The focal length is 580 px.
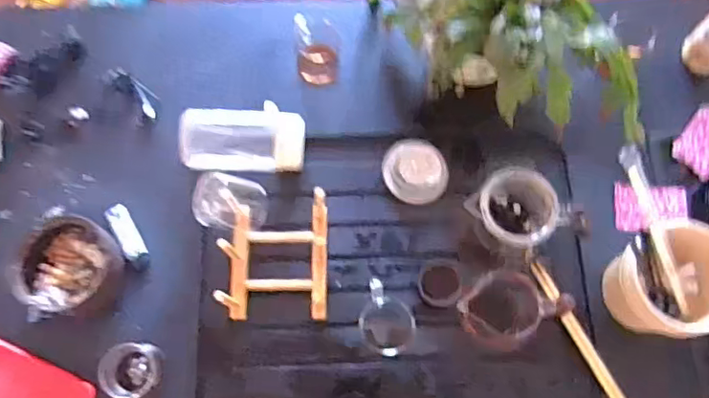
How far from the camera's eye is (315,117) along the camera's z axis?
0.768 m

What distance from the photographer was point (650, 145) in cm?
77.1

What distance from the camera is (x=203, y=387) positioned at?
676 mm

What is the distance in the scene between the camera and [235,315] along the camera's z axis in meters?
0.675

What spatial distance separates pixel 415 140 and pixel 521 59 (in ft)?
0.585

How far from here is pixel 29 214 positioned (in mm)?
728

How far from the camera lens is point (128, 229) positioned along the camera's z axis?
70.8cm

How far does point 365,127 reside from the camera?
0.771m

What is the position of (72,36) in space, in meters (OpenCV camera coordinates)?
(-0.396, -0.227, 0.803)

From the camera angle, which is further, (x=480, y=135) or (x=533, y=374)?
(x=480, y=135)

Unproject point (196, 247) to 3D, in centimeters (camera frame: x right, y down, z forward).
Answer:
(-19.7, 6.0, 71.7)

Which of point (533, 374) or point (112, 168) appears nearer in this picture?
point (533, 374)

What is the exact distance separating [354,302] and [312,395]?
0.119 m

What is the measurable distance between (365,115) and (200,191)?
0.811 ft

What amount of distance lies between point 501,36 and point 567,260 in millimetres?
285

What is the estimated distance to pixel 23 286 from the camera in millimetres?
657

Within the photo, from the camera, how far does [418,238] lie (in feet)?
2.344

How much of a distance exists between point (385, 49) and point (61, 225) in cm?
46.4

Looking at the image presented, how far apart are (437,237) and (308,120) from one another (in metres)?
0.230

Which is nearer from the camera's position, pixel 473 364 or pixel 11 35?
pixel 473 364

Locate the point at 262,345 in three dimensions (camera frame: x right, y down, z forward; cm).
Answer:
(-11.1, 17.8, 69.7)
